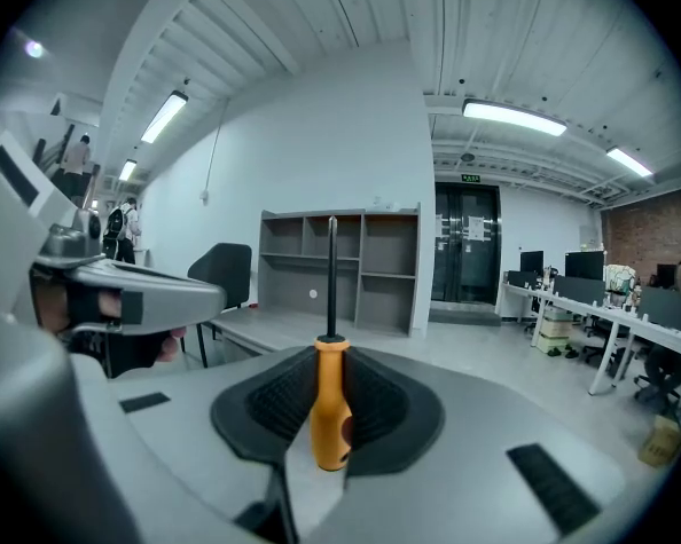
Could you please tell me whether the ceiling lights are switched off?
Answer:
No, they are on.
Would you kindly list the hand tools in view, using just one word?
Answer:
Screwdriver
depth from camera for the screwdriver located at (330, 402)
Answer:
I'd estimate 10.1 centimetres.
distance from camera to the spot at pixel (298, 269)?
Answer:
Estimated at 104.7 centimetres.
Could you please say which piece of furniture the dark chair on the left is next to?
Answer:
The dark chair is next to the grey desk with shelves.
